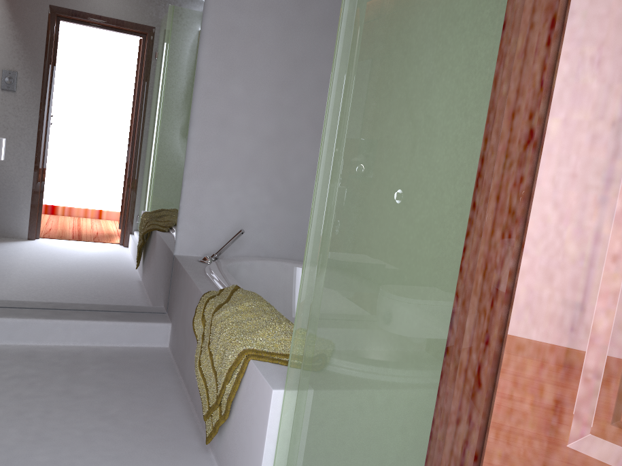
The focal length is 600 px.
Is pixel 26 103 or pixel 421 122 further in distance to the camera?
pixel 26 103

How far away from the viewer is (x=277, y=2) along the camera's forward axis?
3.21m

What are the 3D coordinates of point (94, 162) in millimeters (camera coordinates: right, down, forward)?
(-1075, -353, 2999)

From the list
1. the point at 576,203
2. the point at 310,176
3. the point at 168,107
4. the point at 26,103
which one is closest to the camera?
the point at 576,203

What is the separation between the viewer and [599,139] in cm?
60

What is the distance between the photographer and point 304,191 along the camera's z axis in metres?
3.45

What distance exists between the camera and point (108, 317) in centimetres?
306

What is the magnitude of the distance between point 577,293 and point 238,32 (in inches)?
112

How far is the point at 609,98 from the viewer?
597 mm

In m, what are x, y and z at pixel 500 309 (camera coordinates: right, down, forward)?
(0.22, 0.09, 0.71)

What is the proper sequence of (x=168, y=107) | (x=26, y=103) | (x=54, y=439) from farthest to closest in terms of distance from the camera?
(x=168, y=107)
(x=26, y=103)
(x=54, y=439)

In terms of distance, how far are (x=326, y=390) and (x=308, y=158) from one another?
7.00 ft

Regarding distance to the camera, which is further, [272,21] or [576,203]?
[272,21]

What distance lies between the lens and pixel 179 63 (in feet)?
10.0

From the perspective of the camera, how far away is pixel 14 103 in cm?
283

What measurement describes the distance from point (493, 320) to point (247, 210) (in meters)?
2.69

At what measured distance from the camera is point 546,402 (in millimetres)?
639

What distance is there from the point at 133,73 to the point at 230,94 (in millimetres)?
505

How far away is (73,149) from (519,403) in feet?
9.02

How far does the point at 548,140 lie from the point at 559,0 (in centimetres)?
16

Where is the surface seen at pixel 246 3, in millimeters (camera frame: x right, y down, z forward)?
(-339, -1207, 3151)

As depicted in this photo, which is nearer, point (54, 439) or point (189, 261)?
point (54, 439)

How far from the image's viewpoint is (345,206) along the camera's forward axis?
144 centimetres
